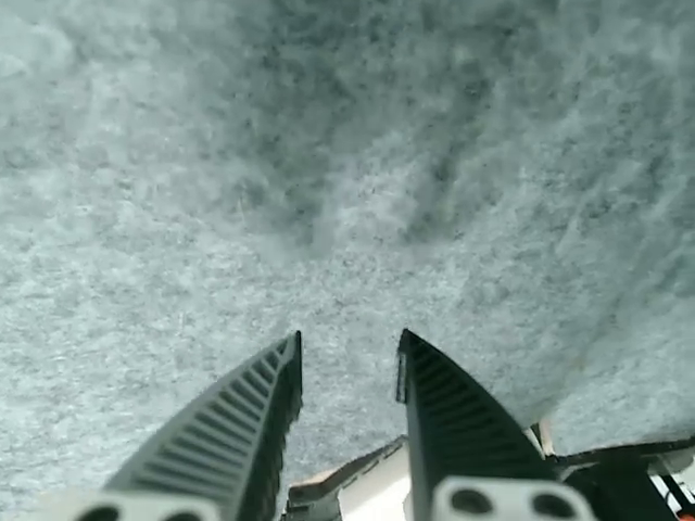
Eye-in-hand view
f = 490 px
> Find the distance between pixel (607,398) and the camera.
Depth: 0.239 metres.
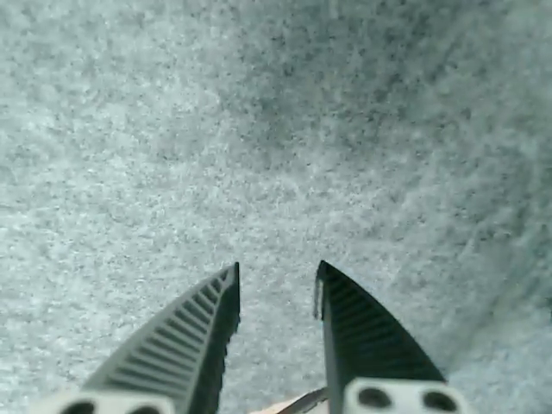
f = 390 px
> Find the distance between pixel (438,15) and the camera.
Depth: 0.132 metres.
